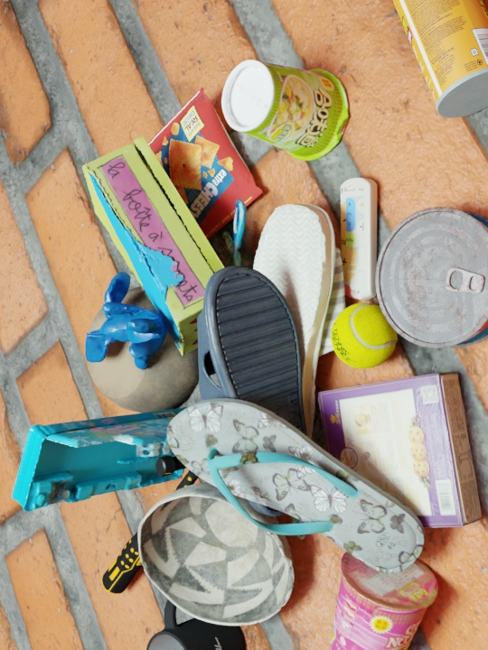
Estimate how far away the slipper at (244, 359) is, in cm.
85.4
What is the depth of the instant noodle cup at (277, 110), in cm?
86.0
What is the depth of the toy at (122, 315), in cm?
92.8
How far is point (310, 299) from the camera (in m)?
0.861
